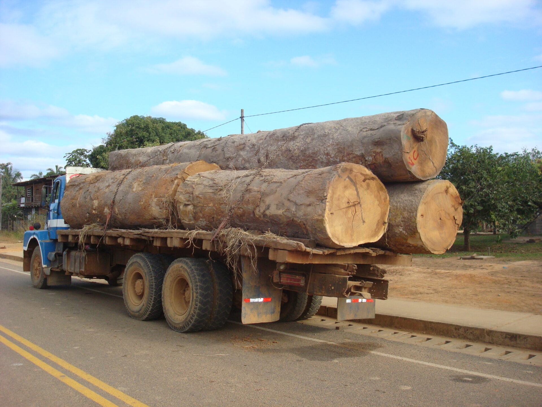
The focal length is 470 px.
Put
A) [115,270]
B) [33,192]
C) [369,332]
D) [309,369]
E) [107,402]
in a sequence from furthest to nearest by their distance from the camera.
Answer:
1. [33,192]
2. [115,270]
3. [369,332]
4. [309,369]
5. [107,402]

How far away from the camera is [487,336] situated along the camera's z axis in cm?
682

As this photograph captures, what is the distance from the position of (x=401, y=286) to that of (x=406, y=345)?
5609mm

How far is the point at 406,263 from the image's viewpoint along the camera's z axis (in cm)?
682

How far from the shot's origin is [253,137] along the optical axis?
26.5 feet

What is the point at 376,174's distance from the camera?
20.5 feet

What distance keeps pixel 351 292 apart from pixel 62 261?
7619mm

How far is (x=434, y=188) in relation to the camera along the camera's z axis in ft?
20.1

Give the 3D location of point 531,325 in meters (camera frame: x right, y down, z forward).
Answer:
(3.93, 1.84, 7.14)

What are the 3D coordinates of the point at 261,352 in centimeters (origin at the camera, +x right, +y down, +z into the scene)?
(-13, 193, 614)

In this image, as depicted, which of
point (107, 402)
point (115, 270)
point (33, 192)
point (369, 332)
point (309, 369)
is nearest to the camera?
point (107, 402)

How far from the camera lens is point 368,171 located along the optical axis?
5715mm

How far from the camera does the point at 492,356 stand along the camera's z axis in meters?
6.09

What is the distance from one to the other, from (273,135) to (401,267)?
955cm

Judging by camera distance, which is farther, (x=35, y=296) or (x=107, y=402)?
(x=35, y=296)

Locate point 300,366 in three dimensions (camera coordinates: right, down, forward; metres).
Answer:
(0.34, 1.88, 5.48)

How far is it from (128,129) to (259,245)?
1764 centimetres

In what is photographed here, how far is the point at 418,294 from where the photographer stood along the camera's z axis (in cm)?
1080

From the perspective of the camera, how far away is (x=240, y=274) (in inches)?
272

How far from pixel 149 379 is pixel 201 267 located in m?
2.22

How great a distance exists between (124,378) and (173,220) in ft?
10.6

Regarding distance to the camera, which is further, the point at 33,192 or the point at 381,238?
the point at 33,192

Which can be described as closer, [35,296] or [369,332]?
[369,332]
